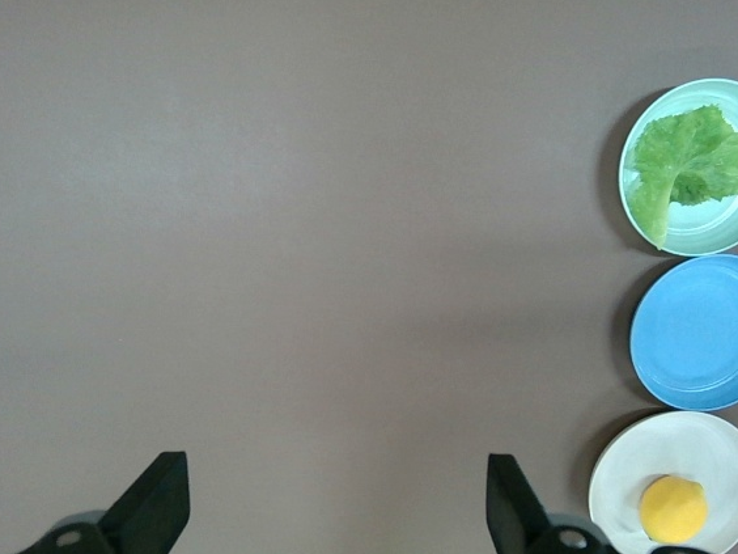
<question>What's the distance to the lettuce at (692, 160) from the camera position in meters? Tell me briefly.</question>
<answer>In camera coordinates, the lettuce at (692, 160) has a depth of 0.583 metres.</answer>
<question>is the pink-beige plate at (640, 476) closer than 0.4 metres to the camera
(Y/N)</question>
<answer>N</answer>
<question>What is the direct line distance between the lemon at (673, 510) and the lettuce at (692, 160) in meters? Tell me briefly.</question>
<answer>From the lemon at (673, 510) to the lettuce at (692, 160) it is 0.430 metres.</answer>
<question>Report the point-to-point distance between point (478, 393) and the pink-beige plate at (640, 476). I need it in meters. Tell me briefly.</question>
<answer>The vector from point (478, 393) to the pink-beige plate at (640, 476) has a length of 0.251 metres.</answer>
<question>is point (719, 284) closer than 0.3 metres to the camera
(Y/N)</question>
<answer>N</answer>
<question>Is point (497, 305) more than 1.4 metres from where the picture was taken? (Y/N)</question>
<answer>N</answer>
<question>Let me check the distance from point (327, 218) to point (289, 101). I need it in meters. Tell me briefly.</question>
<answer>The segment joining point (327, 218) and point (289, 101) has a length of 0.138 metres.</answer>
